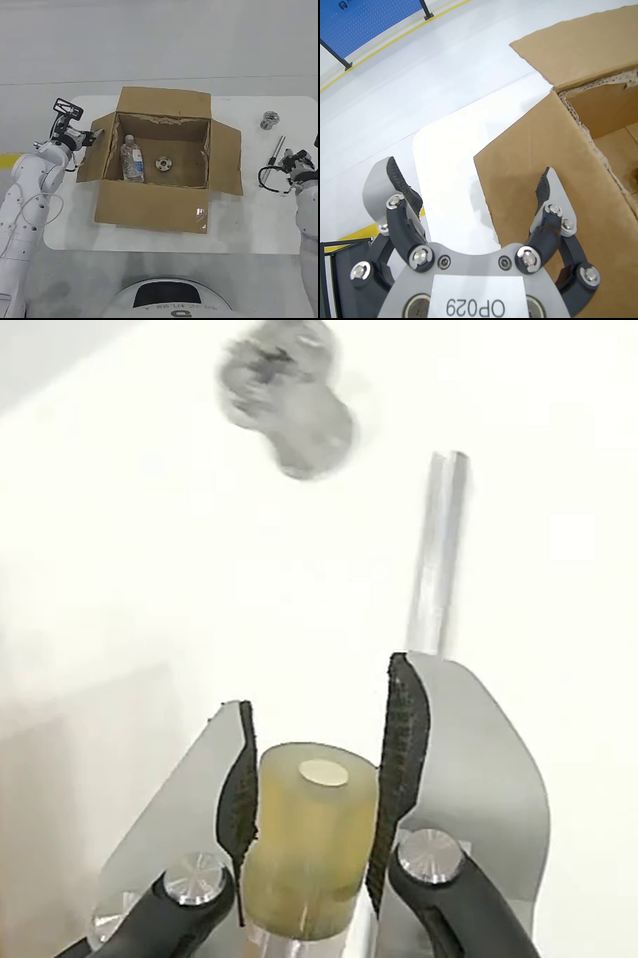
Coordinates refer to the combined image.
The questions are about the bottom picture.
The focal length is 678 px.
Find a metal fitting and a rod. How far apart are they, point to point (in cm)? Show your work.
Metal fitting: at (290, 391), depth ≈ 28.9 cm
Rod: at (439, 552), depth ≈ 28.8 cm
Offset across the image ≈ 9.5 cm
Depth offset = 28.9 − 28.8 = 0.1 cm
Straight-line distance = √(offset across the image² + depth offset²) = √(9.5² + 0.1²) = 9.5 cm
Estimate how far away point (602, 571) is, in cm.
27.5
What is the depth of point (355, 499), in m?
0.32
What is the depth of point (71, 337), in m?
1.38
